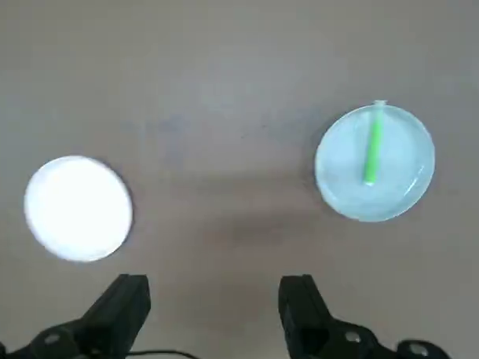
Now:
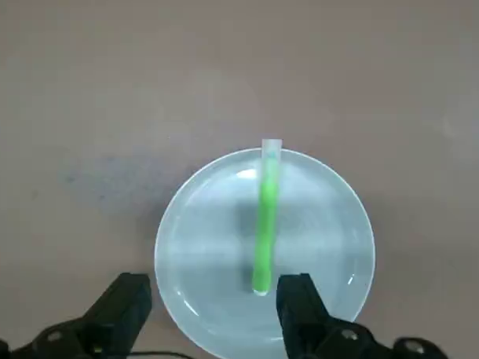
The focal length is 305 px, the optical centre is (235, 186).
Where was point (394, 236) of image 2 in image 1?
[445, 153]
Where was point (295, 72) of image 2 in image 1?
[390, 61]
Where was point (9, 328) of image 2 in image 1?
[234, 207]
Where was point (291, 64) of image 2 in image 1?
[388, 56]
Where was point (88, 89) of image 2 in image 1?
[274, 77]
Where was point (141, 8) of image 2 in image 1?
[303, 28]
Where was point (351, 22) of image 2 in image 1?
[425, 27]
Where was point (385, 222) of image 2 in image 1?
[439, 146]
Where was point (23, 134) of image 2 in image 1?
[239, 104]
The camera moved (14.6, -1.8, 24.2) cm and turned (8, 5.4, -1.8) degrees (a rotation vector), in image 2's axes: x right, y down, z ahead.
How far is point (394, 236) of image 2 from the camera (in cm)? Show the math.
Same point in image 1: (445, 153)
Lens distortion: small
Without the rotation = (445, 153) rotated by (-8, -5.4, 1.8) degrees = (405, 202)
Disparity in y = 202 - 236 = -34 px
Pixels from centre = 202 - 186 = 16 px
Depth = (focal length × move down - pixels from centre × move ahead) / disparity = (305 × (-1.8) - 16 × 24.2) / (-34) = (-549 - 387.2) / (-34) = -936.2 / (-34) = 27.5 cm
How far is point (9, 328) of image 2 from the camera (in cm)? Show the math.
Same point in image 1: (234, 207)
Lens distortion: small
Without the rotation = (234, 207) rotated by (-8, -5.4, 1.8) degrees = (203, 250)
Disparity in x = 203 - 9 = 194 px
Pixels from centre = 203 - 235 = -32 px
Depth = (focal length × move right - pixels from centre × move ahead) / disparity = (305 × 14.6 - (-32) × 24.2) / 194 = (4453 - (-774.4)) / 194 = 5227.4 / 194 = 26.9 cm
